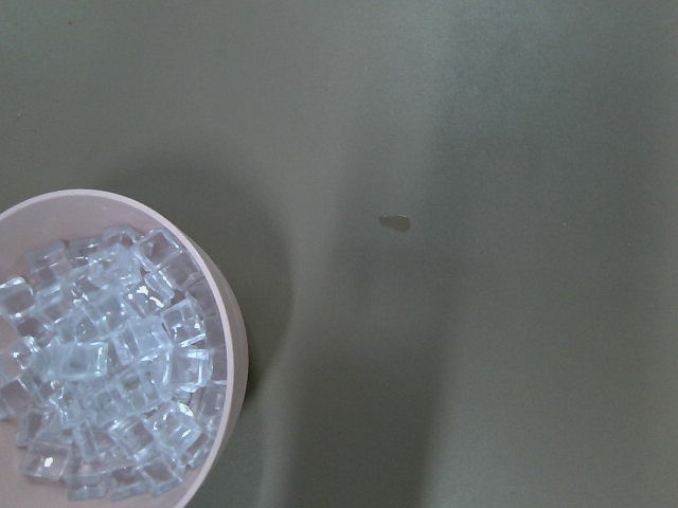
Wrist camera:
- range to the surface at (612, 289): 31.0 cm
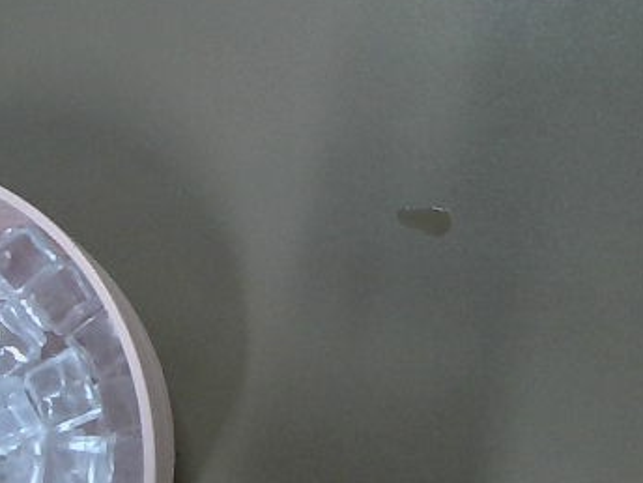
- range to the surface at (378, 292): 35.2 cm
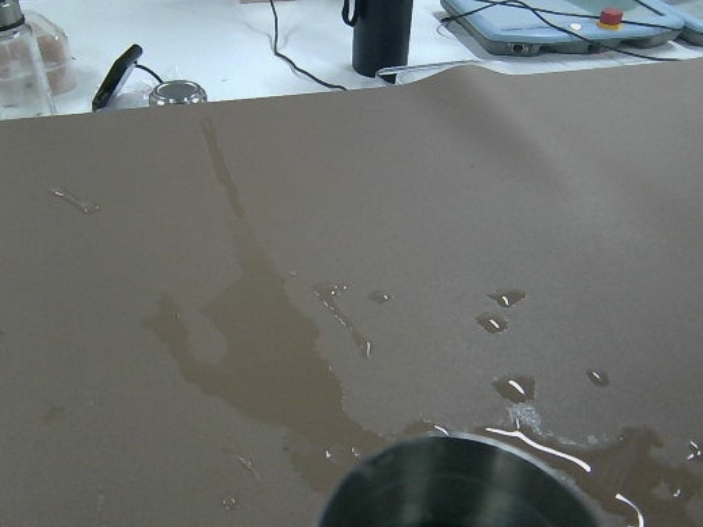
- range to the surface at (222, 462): 23.3 cm
